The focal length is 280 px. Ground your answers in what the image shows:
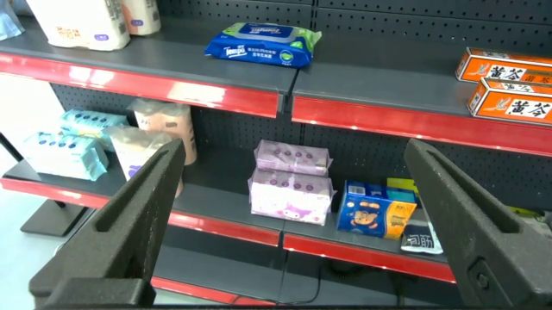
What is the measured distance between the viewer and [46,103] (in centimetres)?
97.3

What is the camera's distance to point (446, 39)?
0.588 m

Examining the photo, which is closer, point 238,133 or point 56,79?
point 56,79

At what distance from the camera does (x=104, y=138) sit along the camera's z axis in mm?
799

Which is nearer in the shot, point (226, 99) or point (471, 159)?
point (226, 99)

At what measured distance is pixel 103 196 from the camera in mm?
736

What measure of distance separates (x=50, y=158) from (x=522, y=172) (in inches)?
49.67

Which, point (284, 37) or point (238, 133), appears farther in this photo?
point (238, 133)

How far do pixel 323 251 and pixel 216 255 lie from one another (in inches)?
17.83

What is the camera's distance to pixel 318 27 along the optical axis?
62.5cm

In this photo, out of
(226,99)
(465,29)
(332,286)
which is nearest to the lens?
(226,99)

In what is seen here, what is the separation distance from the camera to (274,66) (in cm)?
50.1

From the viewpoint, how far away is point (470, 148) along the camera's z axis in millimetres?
752

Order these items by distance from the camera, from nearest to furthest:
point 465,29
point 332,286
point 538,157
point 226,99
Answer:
point 226,99
point 465,29
point 538,157
point 332,286

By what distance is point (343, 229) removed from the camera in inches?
27.45

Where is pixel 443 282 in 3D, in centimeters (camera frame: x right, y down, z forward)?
(57.2, 41.2, 95.5)

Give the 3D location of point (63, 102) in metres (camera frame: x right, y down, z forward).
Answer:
(-0.707, -0.195, 0.951)

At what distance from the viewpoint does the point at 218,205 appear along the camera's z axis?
733 mm

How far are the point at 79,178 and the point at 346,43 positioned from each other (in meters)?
0.763

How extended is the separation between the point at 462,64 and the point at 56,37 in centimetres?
71.9

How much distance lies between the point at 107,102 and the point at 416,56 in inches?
34.92

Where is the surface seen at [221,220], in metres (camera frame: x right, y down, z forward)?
(-0.130, 0.147, 0.697)

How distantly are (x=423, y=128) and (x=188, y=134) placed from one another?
571mm
